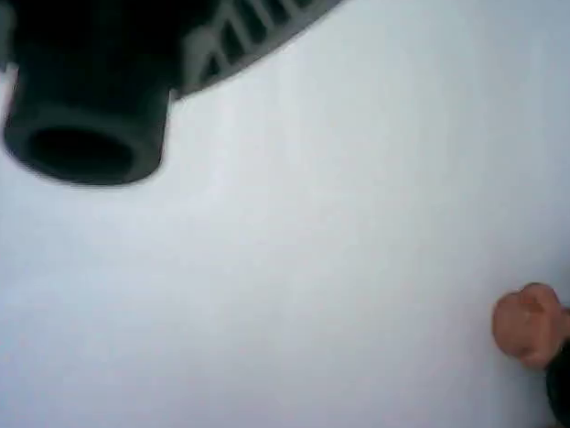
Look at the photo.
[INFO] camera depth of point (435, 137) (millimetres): 231
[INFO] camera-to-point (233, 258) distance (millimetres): 236
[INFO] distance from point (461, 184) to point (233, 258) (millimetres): 136
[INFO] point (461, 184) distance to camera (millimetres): 233
